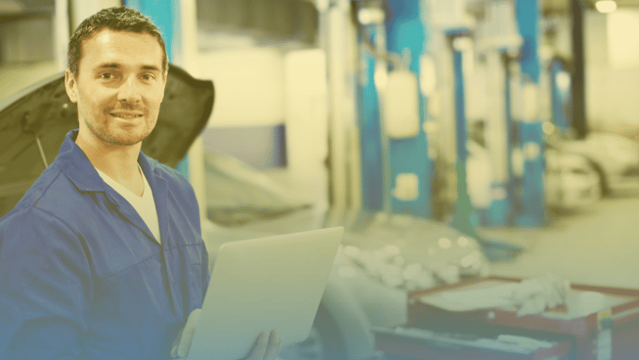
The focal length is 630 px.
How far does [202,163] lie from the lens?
2.93 metres

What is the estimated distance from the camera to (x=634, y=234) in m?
6.50

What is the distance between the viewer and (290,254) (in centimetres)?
128

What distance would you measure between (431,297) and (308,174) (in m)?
2.92

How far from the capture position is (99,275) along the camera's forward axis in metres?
1.23

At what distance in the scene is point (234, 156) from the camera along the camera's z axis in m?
3.60

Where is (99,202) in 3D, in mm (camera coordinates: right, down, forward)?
(-448, 45, 1289)

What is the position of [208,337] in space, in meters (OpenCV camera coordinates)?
(-0.21, 0.30, 1.22)

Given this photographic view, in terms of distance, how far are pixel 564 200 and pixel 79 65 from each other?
937 cm

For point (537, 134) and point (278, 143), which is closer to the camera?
point (278, 143)

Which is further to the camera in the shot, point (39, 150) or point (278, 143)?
point (278, 143)

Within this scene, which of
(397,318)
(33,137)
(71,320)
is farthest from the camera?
(397,318)

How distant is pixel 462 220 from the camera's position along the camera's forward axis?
5.34 metres

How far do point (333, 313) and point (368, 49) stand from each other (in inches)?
118

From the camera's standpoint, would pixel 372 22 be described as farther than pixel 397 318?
Yes

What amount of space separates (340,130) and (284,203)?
1951 millimetres

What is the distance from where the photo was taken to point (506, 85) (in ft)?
25.7

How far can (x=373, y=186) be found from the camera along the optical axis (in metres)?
5.08

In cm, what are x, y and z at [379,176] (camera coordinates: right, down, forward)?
(48, -3, 507)

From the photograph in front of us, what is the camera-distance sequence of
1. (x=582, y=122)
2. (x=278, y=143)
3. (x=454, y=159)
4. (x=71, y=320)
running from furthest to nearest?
(x=582, y=122)
(x=454, y=159)
(x=278, y=143)
(x=71, y=320)

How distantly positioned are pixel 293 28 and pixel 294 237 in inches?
131

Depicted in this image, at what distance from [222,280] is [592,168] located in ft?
33.6

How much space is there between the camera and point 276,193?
10.3ft
